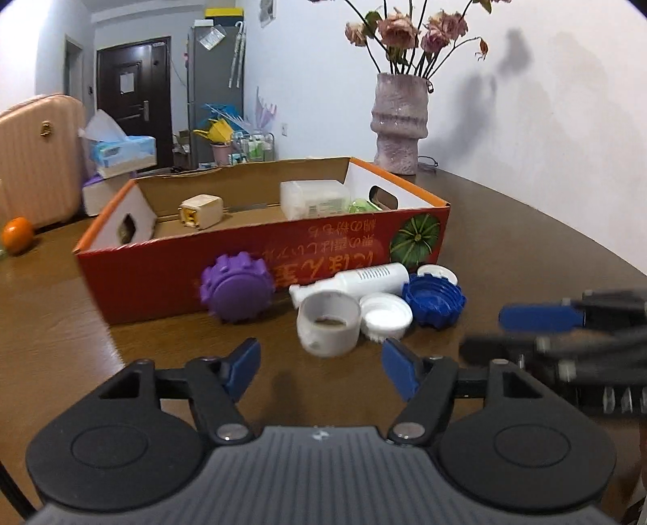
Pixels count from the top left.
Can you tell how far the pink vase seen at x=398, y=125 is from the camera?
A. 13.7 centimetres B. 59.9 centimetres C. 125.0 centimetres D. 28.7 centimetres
B
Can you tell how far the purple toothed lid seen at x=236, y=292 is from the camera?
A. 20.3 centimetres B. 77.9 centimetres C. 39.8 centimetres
A
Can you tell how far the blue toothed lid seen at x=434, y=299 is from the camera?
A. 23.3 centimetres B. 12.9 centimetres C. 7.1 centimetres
A
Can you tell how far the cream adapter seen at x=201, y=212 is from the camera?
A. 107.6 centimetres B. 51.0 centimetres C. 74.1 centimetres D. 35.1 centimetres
D
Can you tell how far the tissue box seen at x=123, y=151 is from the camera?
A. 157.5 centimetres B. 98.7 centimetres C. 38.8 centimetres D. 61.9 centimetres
C
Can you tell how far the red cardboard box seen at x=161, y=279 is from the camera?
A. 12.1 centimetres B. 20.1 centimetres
B
